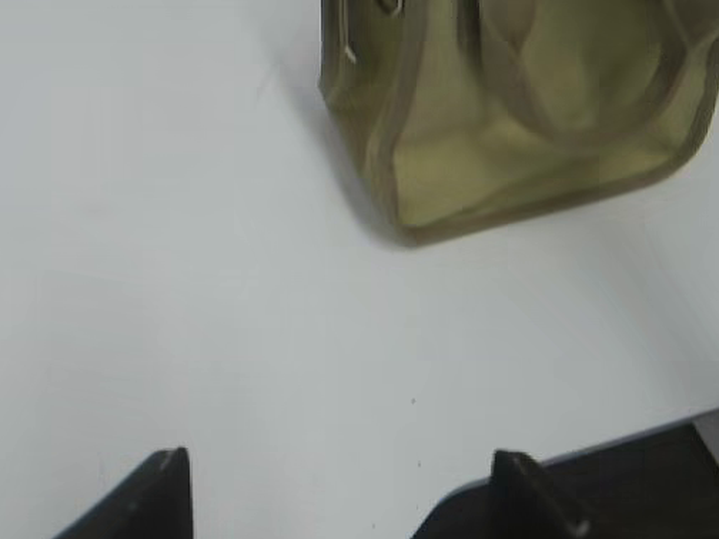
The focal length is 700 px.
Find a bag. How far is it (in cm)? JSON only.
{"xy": [539, 124], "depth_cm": 39.9}
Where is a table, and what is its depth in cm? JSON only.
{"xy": [347, 495], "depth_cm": 36.9}
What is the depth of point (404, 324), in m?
0.42
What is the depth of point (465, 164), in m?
0.42
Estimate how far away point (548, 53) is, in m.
0.38
